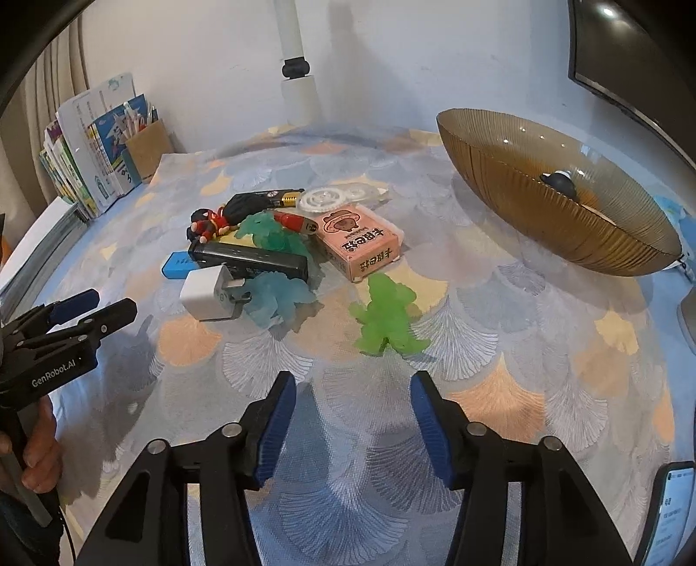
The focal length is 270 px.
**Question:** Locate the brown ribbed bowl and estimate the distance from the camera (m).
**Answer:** [561, 218], 0.11 metres

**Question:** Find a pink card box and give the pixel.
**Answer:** [358, 242]

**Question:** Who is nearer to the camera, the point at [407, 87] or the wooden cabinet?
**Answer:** not found

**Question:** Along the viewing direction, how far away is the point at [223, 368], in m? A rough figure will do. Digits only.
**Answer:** 0.14

